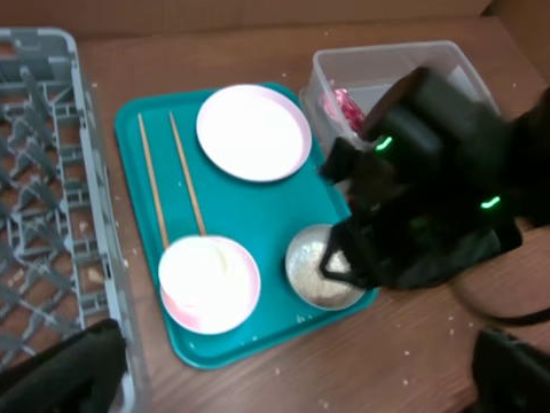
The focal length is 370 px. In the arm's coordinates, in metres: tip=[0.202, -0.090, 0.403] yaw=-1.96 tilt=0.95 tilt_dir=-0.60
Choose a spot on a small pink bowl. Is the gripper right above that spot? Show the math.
Small pink bowl: pixel (215, 325)
Spot straight below the gripper: (202, 379)
Gap right in the image: about 0.007 m
Gap up in the image: about 0.058 m
Image right, in the arm's axes = (cos(yaw), sin(yaw)) = (cos(-1.96), sin(-1.96)) = (-0.379, -0.925)
Image up, in the arm's axes = (-sin(yaw), cos(yaw)) = (0.925, -0.379)
Move = gap right * image right + gap up * image up = 0.007 * (-0.379, -0.925) + 0.058 * (0.925, -0.379) = (0.051, -0.028) m
Goal = tip + move = (0.202, -0.090) + (0.051, -0.028) = (0.253, -0.118) m
Distance to move = sqrt(0.051^2 + (-0.028)^2) = 0.058 m
Lined up (within 0.02 m)? 0.058 >= 0.02, so no
